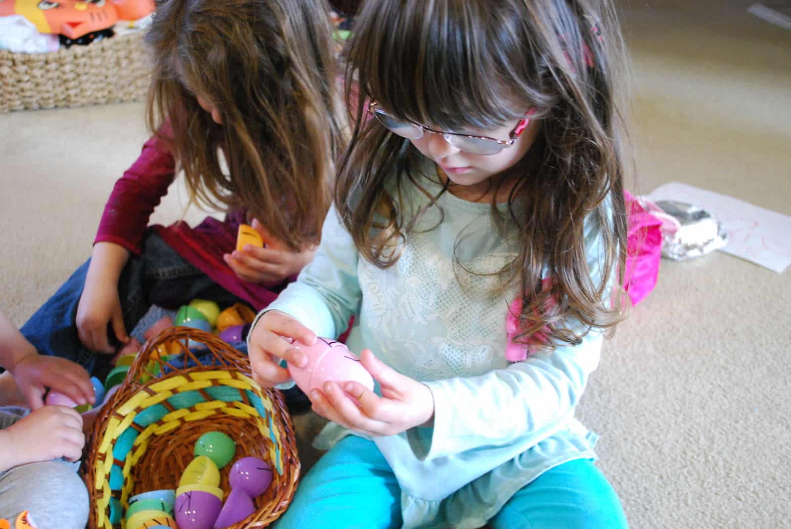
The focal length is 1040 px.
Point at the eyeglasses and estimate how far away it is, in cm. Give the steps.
Position in the image: (450, 136)
Edges: (368, 110), (515, 141)
Apparent size = √((515 − 368)² + (141 − 110)²) = 150 px
True size ≈ 10.4 cm
Depth = focal length × true size ÷ apparent size = 1040 × 10.4 ÷ 150 = 72.1 cm
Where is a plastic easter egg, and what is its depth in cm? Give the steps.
Position in the image: (328, 365)
Edges: (288, 363), (370, 374)
Apparent size = √((370 − 288)² + (374 − 363)²) = 83 px
True size ≈ 6.0 cm
Depth = focal length × true size ÷ apparent size = 1040 × 6.0 ÷ 83 = 75.2 cm
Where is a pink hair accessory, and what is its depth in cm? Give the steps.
Position in the image: (514, 328)
Edges: (510, 361), (544, 277)
Apparent size = √((544 − 510)² + (361 − 277)²) = 91 px
True size ≈ 7.1 cm
Depth = focal length × true size ÷ apparent size = 1040 × 7.1 ÷ 91 = 81.1 cm
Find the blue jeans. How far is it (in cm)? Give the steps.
Position in the image: (134, 297)
Edges: (29, 340), (197, 269)
Apparent size = √((197 − 29)² + (340 − 269)²) = 182 px
True size ≈ 19.5 cm
Depth = focal length × true size ÷ apparent size = 1040 × 19.5 ÷ 182 = 111.4 cm
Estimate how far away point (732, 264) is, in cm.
128.8
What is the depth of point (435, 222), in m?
0.833
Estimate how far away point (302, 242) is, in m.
1.075
